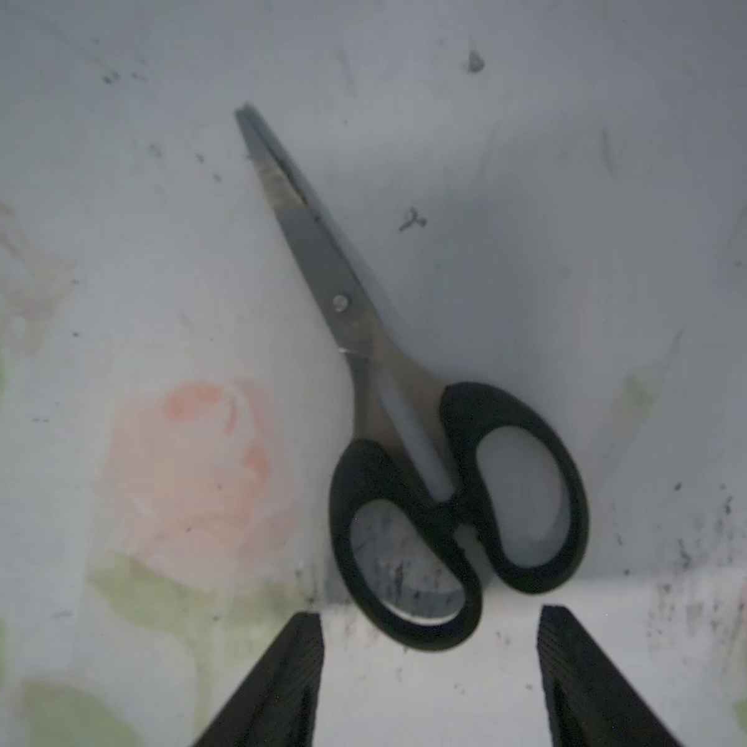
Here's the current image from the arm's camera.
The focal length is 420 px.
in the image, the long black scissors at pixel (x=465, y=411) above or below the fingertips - Above.
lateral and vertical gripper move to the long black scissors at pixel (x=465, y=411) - Right by 1.0 cm, up by 4.0 cm.
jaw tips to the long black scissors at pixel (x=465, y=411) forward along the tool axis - 2.1 cm.
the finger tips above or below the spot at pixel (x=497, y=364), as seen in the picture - Below.
